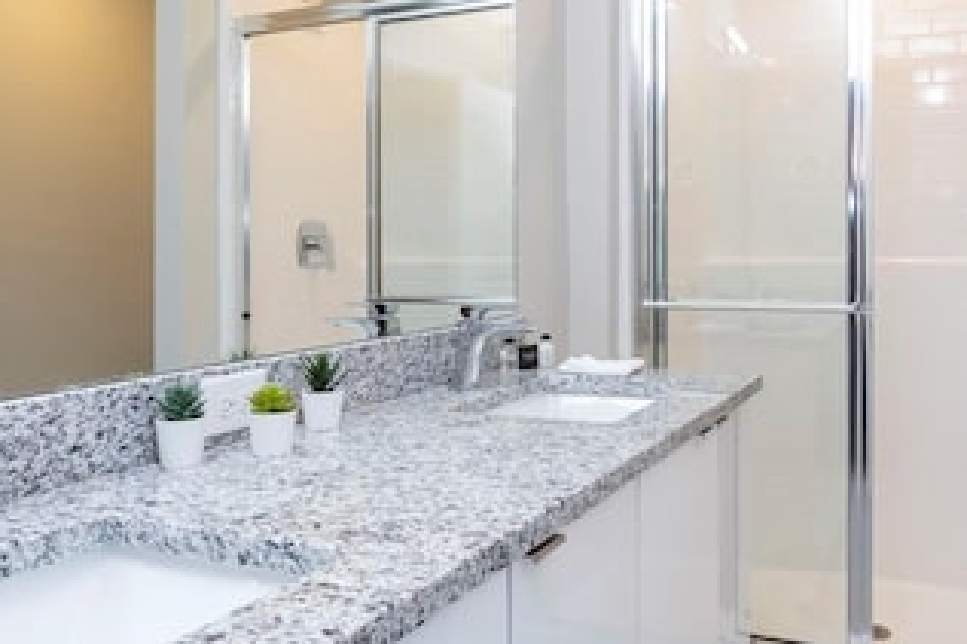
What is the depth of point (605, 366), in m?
2.05
